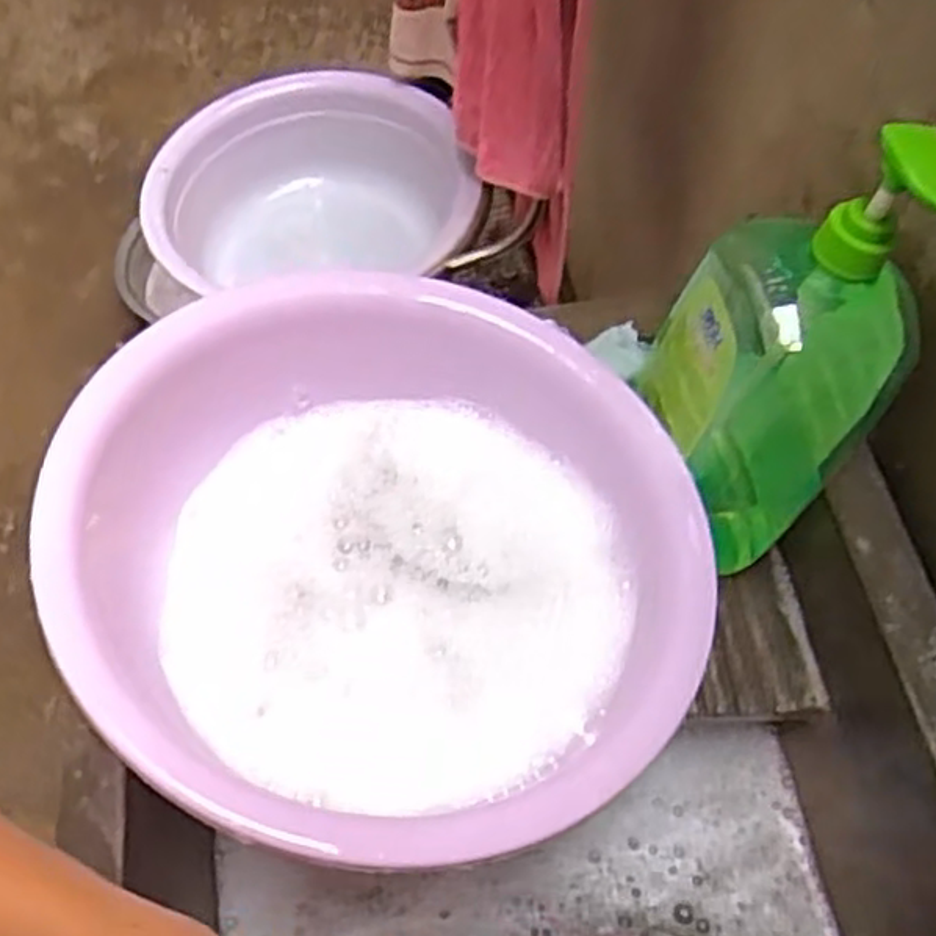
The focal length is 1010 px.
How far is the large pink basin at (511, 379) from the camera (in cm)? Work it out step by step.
Opposite edges: (29, 572), (716, 572)
Physical size ≈ 37.6 cm
Size in pixels = 716 - 29 = 687 px
Distance from the camera = focal length · physical size / size in pixels = 1010 · 37.6 / 687 = 55.3 cm
